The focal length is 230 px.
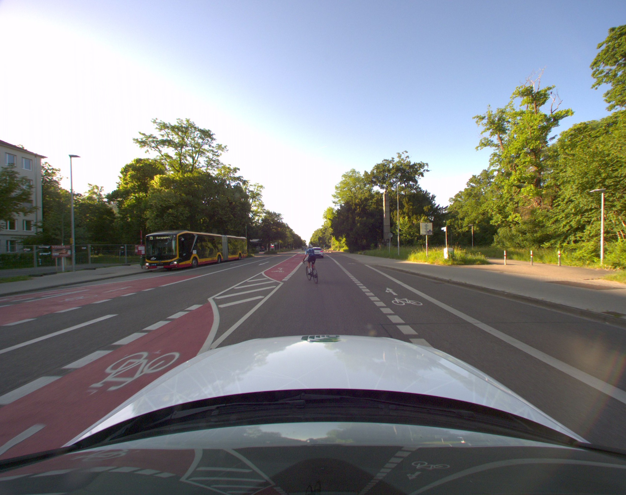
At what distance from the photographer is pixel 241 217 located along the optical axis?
41.7m

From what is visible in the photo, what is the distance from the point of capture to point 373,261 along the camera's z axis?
2420 cm

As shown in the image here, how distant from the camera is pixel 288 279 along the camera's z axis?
1108cm

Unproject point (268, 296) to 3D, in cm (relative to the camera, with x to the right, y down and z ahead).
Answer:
(-154, 156, 730)

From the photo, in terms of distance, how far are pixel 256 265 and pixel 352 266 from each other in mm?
8147

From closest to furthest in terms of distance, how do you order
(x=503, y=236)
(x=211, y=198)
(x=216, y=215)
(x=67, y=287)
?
1. (x=67, y=287)
2. (x=503, y=236)
3. (x=211, y=198)
4. (x=216, y=215)

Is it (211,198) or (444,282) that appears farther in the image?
(211,198)

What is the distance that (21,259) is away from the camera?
1155 inches

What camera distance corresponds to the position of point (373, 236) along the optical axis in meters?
48.1

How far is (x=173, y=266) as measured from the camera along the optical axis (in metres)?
17.9

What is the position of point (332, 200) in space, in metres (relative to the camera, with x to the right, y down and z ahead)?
(3.81, -11.44, 60.26)

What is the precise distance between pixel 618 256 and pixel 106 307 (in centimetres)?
2517

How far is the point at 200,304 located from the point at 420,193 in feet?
152

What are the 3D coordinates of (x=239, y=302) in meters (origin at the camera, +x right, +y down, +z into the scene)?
(-2.18, 1.56, 6.58)

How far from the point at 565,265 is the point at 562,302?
41.1 feet

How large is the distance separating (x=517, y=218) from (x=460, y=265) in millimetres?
20279

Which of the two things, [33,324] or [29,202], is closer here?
[33,324]

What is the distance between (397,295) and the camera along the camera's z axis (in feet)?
24.5

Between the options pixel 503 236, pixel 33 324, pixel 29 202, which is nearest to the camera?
pixel 33 324

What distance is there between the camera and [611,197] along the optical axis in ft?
48.5

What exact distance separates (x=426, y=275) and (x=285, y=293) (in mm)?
8084

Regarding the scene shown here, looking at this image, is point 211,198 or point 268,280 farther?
point 211,198

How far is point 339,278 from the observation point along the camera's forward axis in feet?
38.5
